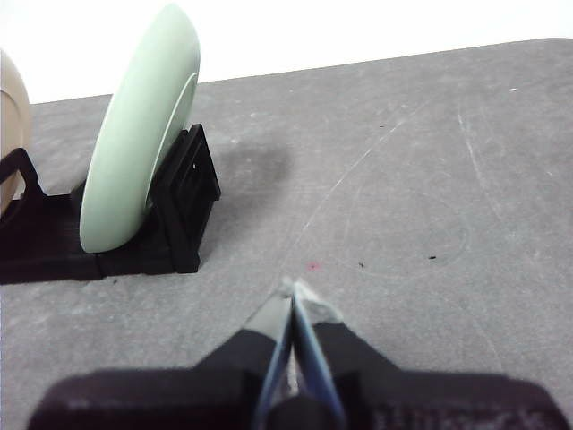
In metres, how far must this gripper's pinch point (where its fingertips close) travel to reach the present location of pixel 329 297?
0.15

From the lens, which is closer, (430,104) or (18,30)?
(430,104)

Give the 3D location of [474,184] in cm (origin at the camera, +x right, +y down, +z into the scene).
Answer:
(16.4, -2.6, 36.9)

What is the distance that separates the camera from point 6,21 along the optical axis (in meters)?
0.68

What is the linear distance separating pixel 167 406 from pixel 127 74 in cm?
21.8

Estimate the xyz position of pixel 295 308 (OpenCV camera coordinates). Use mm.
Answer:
(0, 26, 111)

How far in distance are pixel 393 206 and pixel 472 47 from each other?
504 millimetres

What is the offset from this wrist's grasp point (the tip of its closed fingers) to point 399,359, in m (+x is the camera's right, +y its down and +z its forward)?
(0.062, 0.059, 0.102)

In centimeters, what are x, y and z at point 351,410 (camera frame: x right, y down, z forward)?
(0.9, 3.1, 6.4)

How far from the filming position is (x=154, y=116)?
241 mm

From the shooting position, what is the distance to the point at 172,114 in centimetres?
26.5

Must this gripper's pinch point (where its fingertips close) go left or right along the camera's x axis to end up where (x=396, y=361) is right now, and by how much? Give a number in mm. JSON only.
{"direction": "right", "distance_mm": 59}

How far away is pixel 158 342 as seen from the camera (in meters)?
0.27

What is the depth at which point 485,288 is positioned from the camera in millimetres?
271

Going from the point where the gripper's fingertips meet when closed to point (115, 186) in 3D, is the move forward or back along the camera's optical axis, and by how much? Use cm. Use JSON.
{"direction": "forward", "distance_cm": 10.5}

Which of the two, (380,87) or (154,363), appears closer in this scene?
(154,363)

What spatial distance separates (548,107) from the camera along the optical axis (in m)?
0.48

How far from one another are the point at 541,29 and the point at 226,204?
2.119 feet

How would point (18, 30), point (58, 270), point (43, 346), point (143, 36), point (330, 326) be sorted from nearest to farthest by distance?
point (330, 326) → point (143, 36) → point (43, 346) → point (58, 270) → point (18, 30)

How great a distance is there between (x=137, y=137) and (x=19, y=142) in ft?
0.74

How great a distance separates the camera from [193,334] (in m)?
0.27

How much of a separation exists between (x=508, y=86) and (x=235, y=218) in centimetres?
41.9

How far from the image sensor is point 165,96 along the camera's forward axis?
247mm

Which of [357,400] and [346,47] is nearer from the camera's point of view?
[357,400]

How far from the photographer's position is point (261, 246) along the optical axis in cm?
33.7

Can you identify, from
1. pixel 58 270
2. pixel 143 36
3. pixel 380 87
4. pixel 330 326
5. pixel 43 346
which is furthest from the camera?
pixel 380 87

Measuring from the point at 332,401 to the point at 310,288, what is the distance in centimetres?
21.8
